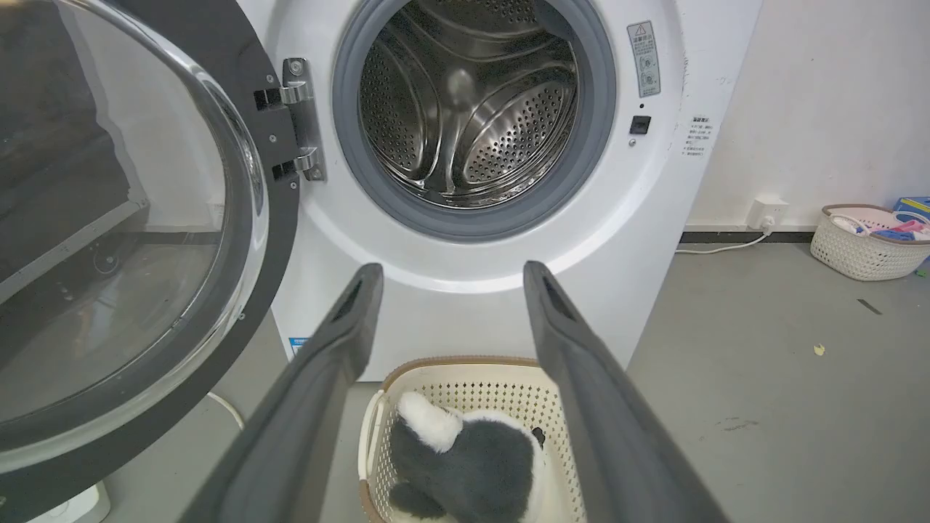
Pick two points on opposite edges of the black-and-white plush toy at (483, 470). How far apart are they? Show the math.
Real size ≈ 21.1 cm
Edge pixels: (390, 449), (545, 485)
Size in pixels = √((545 − 390)² + (485 − 449)²) = 159 px
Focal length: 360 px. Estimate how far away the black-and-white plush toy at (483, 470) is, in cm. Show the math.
Distance = focal length × real size ÷ size in pixels = 360 × 21.1 ÷ 159 = 47.8 cm
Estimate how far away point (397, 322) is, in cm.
56.8
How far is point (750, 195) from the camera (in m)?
1.074
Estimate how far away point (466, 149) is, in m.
0.799
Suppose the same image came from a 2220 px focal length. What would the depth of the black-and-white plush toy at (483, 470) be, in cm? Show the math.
Distance = focal length × real size ÷ size in pixels = 2220 × 21.1 ÷ 159 = 294.6 cm
